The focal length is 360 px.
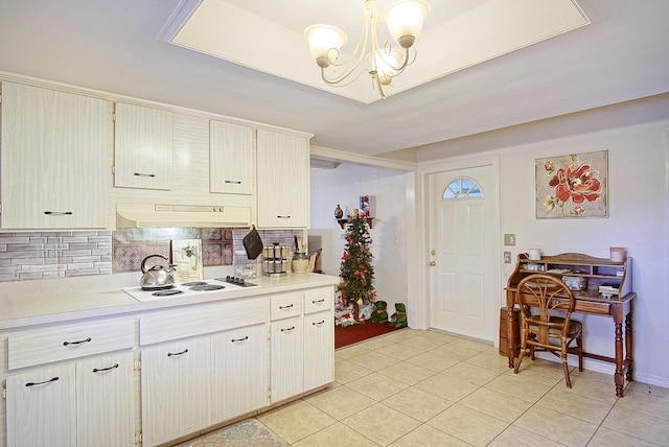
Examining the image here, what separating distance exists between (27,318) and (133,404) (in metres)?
0.74

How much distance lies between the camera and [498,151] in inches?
159

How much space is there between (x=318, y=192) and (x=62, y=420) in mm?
4820

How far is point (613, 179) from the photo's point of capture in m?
3.26

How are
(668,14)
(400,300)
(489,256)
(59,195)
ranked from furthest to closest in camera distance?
1. (400,300)
2. (489,256)
3. (59,195)
4. (668,14)

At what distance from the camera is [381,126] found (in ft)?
9.98

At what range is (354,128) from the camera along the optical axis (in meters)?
3.09

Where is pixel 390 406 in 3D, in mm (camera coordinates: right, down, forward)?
(423, 1387, 2742)

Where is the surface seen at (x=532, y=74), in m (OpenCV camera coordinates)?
(1.13, -0.85, 2.06)

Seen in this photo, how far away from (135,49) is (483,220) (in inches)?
148

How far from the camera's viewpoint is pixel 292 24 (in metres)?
2.04

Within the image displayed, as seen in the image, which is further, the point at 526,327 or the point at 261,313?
the point at 526,327

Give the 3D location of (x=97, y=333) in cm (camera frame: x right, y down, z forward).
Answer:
(-129, 60, 197)

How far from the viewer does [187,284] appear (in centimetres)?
272

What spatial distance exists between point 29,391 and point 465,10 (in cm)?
295

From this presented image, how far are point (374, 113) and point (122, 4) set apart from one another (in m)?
1.70

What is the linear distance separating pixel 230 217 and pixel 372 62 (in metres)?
1.65

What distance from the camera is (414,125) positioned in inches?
119

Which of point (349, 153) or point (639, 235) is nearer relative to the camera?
point (639, 235)

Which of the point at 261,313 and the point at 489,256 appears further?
the point at 489,256

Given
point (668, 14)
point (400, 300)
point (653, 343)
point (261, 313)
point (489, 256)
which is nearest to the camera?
point (668, 14)

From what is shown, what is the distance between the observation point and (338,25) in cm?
204

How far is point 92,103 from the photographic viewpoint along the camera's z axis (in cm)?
224
